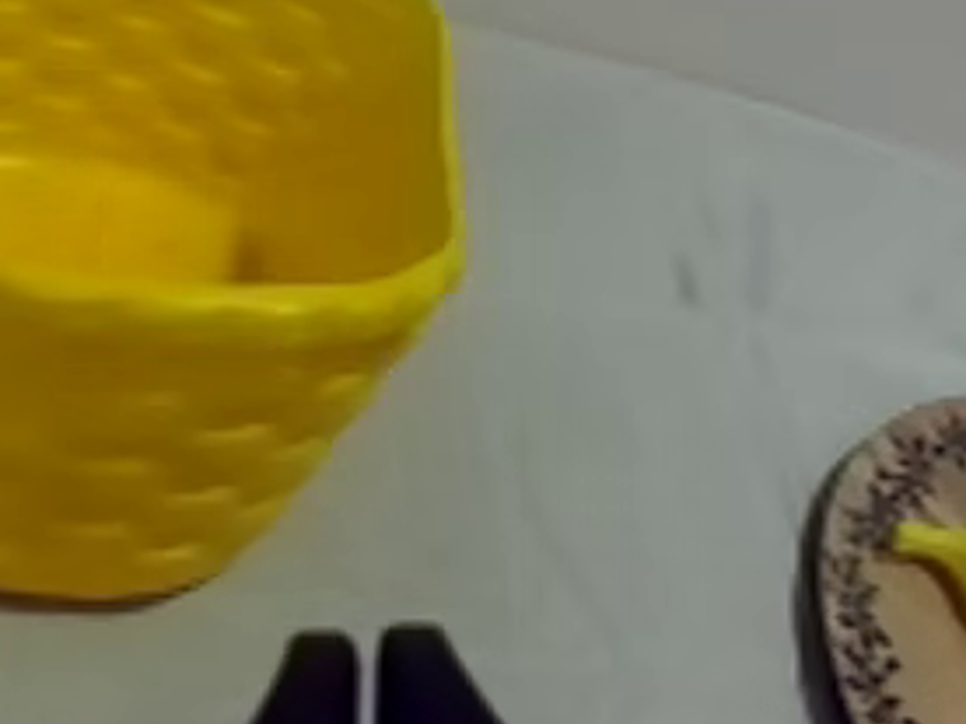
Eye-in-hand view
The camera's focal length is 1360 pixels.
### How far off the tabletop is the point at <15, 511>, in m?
0.043 meters

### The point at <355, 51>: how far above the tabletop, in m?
0.080 meters

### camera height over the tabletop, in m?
0.279 meters

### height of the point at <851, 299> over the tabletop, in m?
0.000 meters

